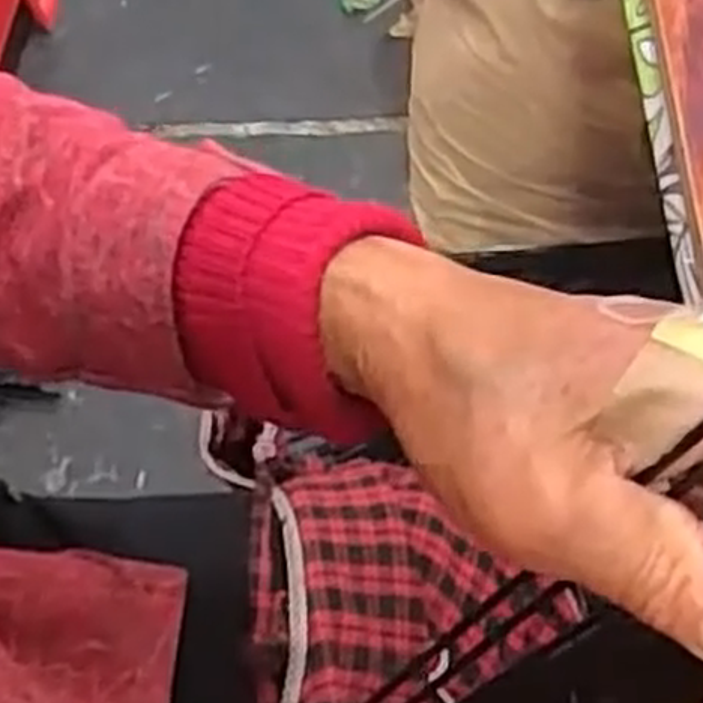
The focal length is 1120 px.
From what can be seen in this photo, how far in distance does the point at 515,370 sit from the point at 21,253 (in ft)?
0.505

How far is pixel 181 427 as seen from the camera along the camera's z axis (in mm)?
1289

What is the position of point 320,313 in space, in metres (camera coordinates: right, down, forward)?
(-0.007, -0.010, 0.274)

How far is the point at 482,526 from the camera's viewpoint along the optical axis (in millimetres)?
234

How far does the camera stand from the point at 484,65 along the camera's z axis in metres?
1.107

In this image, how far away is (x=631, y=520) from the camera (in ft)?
0.756

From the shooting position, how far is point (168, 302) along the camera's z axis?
0.303 m

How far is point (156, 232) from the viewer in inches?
11.72

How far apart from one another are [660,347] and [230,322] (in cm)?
11.2

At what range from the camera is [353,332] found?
26.9cm

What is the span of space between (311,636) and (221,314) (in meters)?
0.267

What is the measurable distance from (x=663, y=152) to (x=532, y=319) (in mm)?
268

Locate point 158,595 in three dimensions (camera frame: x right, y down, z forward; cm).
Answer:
(-8.0, 10.1, 51.2)

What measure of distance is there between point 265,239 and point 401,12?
1266 mm

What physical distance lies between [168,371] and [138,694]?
0.181 m

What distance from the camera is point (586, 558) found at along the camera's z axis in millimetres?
231

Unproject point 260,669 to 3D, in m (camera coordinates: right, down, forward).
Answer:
(-0.038, 0.135, 0.525)

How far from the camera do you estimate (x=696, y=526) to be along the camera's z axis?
0.238 meters
